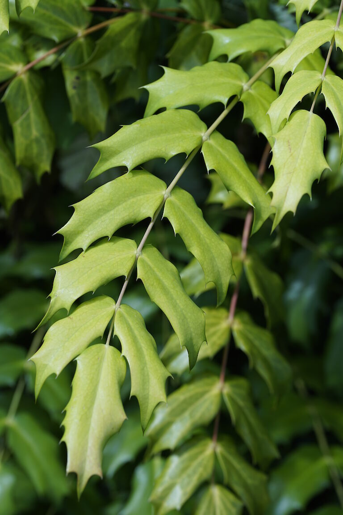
the point at [69, 351] / the green leaflet at [97, 412] distance (inches) = 1.6
the green leaflet at [97, 412] range from camera (inches) = 18.6
range to the point at [69, 351] (inches) = 19.1
